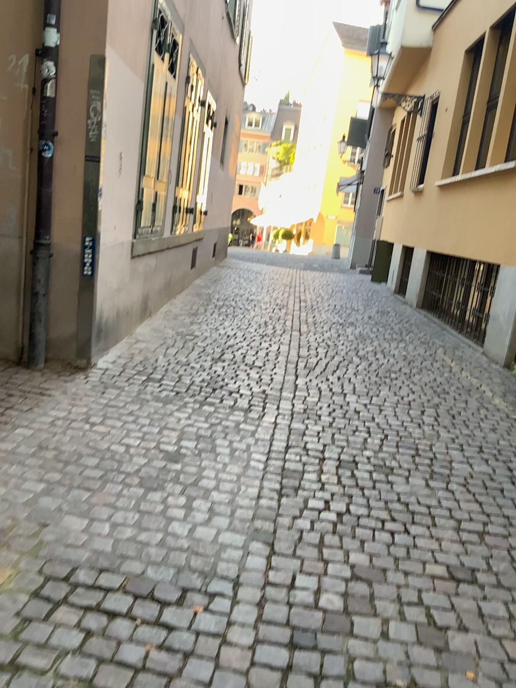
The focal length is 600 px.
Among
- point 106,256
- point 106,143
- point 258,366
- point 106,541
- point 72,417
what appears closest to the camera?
point 106,541

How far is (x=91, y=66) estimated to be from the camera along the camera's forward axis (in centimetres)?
393

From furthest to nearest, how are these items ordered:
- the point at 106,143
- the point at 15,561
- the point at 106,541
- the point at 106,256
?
the point at 106,256
the point at 106,143
the point at 106,541
the point at 15,561

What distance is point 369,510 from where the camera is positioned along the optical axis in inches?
108

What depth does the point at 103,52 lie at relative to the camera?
12.8 ft

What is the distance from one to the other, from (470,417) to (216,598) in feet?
9.25

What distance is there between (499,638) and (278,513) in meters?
0.99

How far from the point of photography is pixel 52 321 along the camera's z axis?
4.23 meters

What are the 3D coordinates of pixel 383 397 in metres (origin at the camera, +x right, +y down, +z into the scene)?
(0.93, 0.40, 4.48)

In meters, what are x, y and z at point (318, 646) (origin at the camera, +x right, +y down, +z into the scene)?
(0.18, 0.92, 1.85)

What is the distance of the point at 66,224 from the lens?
162 inches

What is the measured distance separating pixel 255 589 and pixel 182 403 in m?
1.91

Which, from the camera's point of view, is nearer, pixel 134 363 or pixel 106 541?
pixel 106 541

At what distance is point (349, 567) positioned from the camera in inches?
89.8

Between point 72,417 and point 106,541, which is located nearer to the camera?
point 106,541

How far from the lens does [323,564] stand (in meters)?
2.29

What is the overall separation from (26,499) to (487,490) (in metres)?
2.20

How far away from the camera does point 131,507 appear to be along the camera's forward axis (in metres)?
2.51

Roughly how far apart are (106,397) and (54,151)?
1.66 meters

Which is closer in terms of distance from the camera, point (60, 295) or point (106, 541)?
point (106, 541)

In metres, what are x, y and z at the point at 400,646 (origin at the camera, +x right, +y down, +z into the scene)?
(0.44, 0.94, 1.88)

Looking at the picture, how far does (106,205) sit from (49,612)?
304 centimetres

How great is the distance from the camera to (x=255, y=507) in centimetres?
266
